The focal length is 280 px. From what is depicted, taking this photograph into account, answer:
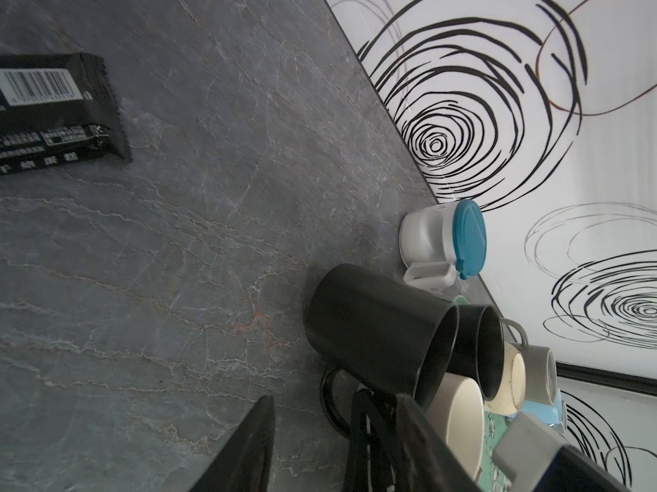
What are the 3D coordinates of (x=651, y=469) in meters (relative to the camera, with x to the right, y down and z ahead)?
(0.717, 0.463, 0.579)

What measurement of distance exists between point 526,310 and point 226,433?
706mm

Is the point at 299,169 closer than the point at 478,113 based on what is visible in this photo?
Yes

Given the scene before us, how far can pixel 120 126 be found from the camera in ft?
0.540

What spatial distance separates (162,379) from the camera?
0.171m

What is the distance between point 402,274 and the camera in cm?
35.6

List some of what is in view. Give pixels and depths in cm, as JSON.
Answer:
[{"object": "mug", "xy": [380, 328], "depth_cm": 18.6}, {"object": "black wrapper", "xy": [22, 115], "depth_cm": 13.1}]

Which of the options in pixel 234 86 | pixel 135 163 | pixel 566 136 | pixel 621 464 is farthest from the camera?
pixel 621 464

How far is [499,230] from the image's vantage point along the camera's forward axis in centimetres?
49.6

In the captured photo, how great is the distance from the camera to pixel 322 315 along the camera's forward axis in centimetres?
21.7

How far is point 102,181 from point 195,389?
13.1 cm

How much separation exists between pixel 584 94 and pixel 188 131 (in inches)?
16.11

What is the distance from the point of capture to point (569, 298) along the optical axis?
55.3 cm

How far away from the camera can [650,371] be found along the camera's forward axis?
0.624 metres

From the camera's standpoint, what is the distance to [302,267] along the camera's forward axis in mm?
248

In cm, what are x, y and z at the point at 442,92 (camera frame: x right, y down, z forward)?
(14.9, -18.8, 35.9)

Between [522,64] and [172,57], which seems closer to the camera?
[172,57]

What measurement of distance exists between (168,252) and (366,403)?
0.565ft
